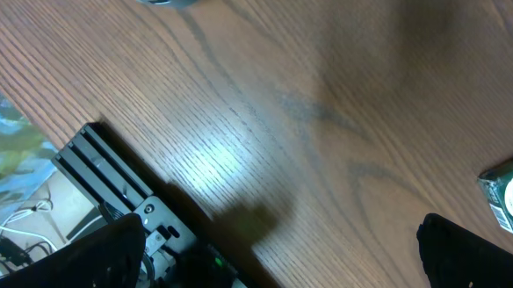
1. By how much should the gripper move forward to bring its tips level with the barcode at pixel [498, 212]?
15.9 centimeters.
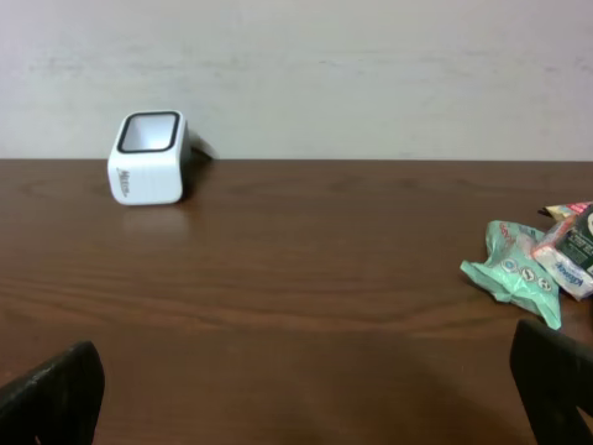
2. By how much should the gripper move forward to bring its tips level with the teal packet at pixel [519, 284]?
20.4 centimeters.
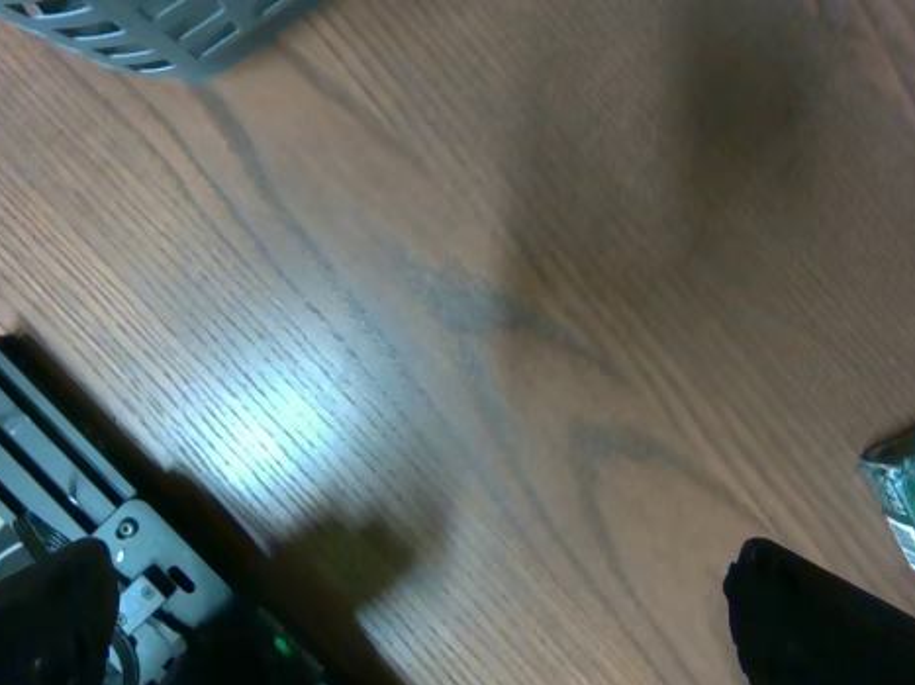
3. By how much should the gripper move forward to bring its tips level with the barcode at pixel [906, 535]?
15.9 centimeters.
